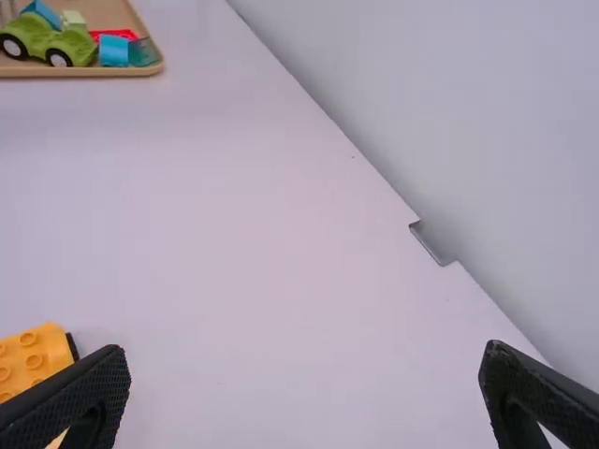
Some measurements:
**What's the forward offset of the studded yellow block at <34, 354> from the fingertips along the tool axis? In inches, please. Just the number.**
3.7

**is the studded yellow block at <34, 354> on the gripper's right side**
nope

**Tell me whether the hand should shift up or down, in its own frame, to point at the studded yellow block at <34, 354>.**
down

